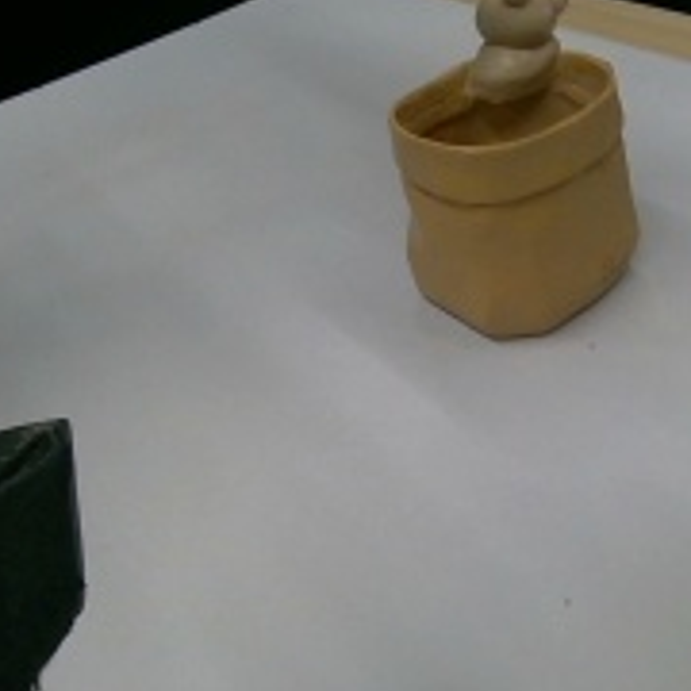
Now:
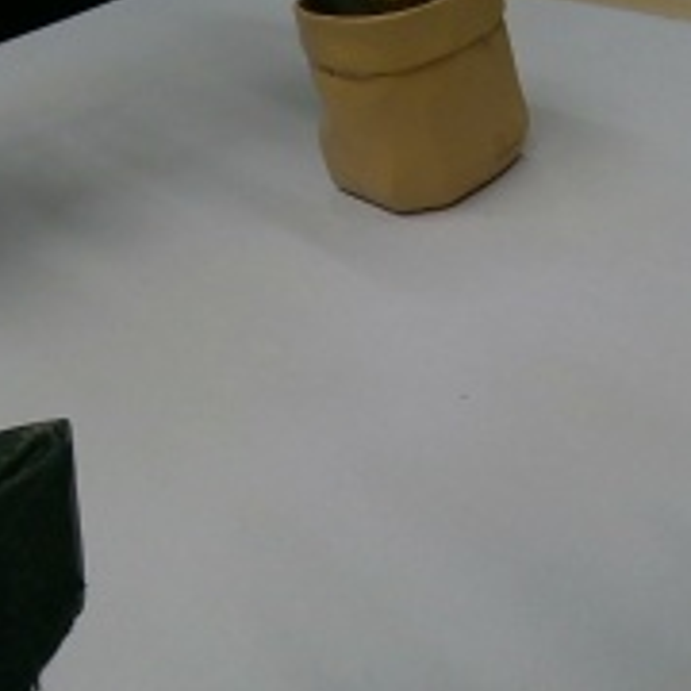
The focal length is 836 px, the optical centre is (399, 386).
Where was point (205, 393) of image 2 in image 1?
[282, 562]
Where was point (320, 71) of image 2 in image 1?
[414, 188]
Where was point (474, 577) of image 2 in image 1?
out of view
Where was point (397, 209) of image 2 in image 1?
[493, 334]
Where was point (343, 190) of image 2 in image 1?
[432, 302]
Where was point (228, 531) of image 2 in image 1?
out of view
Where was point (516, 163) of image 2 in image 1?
[622, 279]
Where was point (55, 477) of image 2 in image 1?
on the gripper
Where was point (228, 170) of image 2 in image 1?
[306, 262]
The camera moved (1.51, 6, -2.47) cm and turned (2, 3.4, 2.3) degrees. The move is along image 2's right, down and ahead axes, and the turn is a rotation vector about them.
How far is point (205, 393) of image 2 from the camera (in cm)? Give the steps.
In image 1: (282, 562)
Lens distortion: small
Without the rotation = (282, 562) rotated by (-2, -3.4, -2.3) degrees = (238, 600)
Shift in y = 600 - 393 = 207 px
Pixels from centre = 600 - 386 = 214 px
Depth = (focal length * move down - pixels from centre * move ahead) / shift = (836 * 6 - 214 * (-2.47)) / 207 = (5016 - (-528.58)) / 207 = 5544.58 / 207 = 26.8 cm
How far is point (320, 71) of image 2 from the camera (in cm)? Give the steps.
In image 1: (414, 188)
Lens distortion: small
Without the rotation = (414, 188) rotated by (-2, -3.4, -2.3) degrees = (357, 219)
Shift in y = 219 - 71 = 148 px
Pixels from centre = 219 - 386 = -167 px
Depth = (focal length * move down - pixels from centre * move ahead) / shift = (836 * 6 - (-167) * (-2.47)) / 148 = (5016 - 412.49) / 148 = 4603.51 / 148 = 31.1 cm
